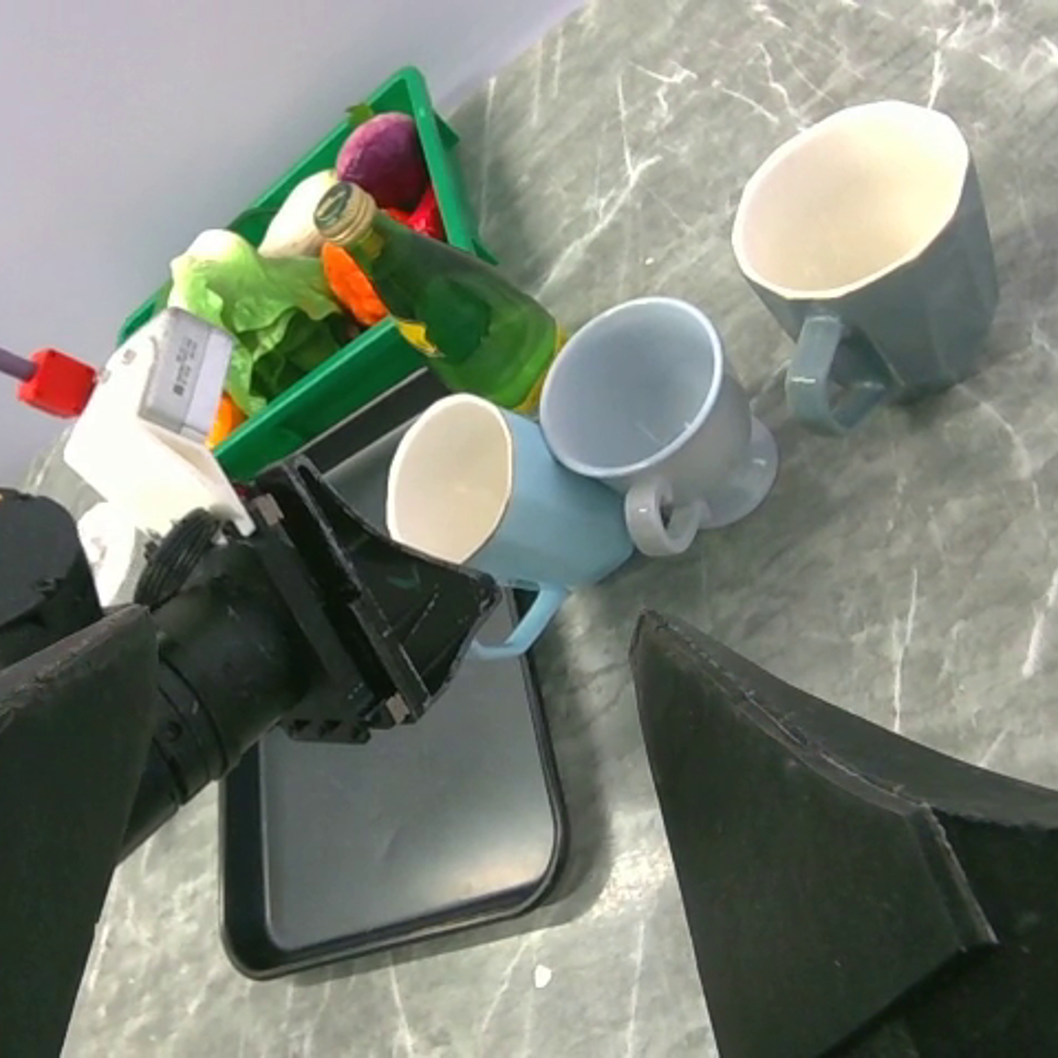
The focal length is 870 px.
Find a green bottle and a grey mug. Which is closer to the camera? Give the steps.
Green bottle: at (488, 340), depth: about 45.5 cm
Grey mug: at (860, 232), depth: about 35.3 cm
Depths: 35.3 < 45.5
Closer to the camera: grey mug
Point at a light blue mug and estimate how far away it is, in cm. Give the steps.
Position in the image: (459, 516)
Edge pixels: (410, 428), (566, 599)
Apparent span = sqrt((566 - 410)^2 + (599 - 428)^2) = 231 px
Actual span: about 10.9 cm
Distance from the camera = focal length * actual span / apparent span = 870 * 10.9 / 231 = 41.1 cm
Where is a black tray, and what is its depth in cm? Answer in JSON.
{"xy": [424, 832], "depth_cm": 47.3}
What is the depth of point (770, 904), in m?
0.091
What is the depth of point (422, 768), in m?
0.488
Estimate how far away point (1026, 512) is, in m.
0.344
